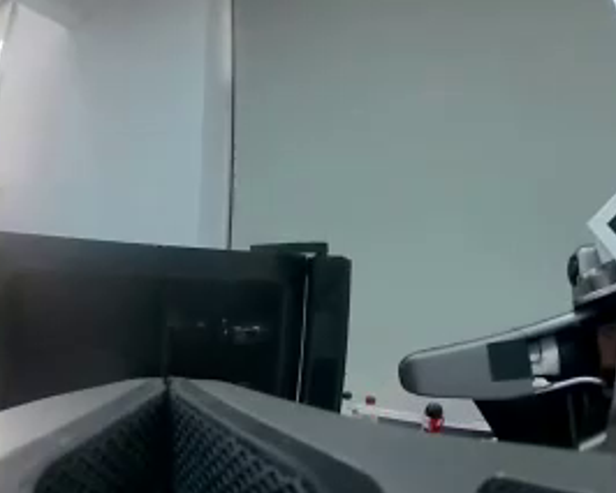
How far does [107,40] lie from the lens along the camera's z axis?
2036 mm

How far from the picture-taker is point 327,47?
1819mm

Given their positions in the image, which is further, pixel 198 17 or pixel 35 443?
pixel 198 17

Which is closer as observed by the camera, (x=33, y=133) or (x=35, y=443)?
(x=35, y=443)

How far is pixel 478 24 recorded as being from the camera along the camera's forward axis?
1.599 m

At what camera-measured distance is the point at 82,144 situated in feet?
6.703

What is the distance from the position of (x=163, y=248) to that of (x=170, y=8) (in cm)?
227.3

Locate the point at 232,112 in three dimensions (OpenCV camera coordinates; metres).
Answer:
(-0.410, -0.797, 1.973)

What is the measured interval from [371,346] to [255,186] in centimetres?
99.4

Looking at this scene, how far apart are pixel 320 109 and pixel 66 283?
5.638ft

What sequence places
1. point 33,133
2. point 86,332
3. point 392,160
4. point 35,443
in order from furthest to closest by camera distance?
point 33,133, point 392,160, point 86,332, point 35,443

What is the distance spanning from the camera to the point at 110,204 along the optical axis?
6.345 feet

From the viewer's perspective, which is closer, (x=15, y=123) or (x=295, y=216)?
(x=295, y=216)

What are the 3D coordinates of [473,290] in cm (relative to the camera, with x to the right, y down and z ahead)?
(71.9, 19.1, 159.3)

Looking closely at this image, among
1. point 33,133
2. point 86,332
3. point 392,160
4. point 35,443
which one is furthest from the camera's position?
point 33,133

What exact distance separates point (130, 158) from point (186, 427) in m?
2.160

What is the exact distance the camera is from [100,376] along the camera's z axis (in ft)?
1.110

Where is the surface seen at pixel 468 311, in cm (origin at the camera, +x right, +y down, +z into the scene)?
(70.3, 27.9, 159.7)

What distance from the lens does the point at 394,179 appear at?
170.8 cm

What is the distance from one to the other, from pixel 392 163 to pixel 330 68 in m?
0.615

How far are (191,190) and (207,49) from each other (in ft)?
2.805

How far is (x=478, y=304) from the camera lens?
5.202ft

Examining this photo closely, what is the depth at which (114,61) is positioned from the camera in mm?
2004
